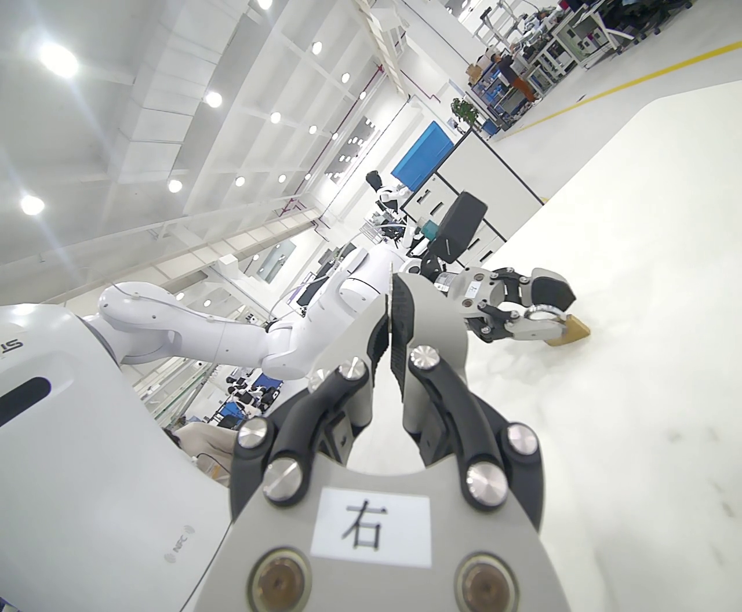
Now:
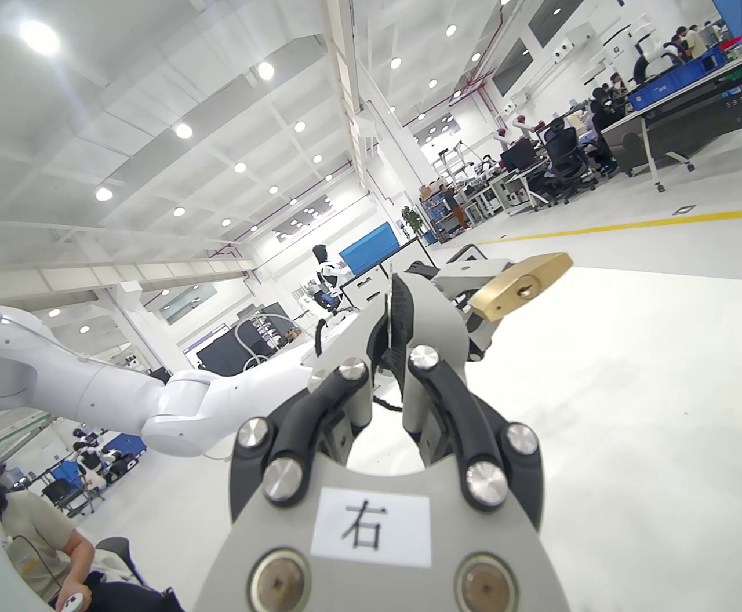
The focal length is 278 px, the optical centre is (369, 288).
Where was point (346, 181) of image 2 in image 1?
[382, 92]
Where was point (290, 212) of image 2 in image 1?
[336, 148]
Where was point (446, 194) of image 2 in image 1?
[500, 66]
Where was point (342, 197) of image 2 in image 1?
[382, 113]
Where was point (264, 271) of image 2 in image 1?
[329, 216]
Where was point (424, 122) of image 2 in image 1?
out of view
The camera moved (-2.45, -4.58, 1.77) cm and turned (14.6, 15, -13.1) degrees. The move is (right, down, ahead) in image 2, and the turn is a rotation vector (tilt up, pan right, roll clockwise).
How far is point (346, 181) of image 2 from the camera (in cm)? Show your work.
Same point in image 1: (382, 92)
Lens distortion: small
Without the rotation = (382, 92) rotated by (-14.6, -15, 13.1) degrees = (343, 182)
Shift in x = 343 - 346 = -3 px, too small to triangulate
Estimated depth ≈ 667.4 cm
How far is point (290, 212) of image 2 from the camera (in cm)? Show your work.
Same point in image 1: (336, 148)
Lens distortion: small
Without the rotation = (336, 148) rotated by (-14.6, -15, 13.1) degrees = (290, 212)
Shift in x = 290 - 290 = 0 px, too small to triangulate
Estimated depth ≈ 660.8 cm
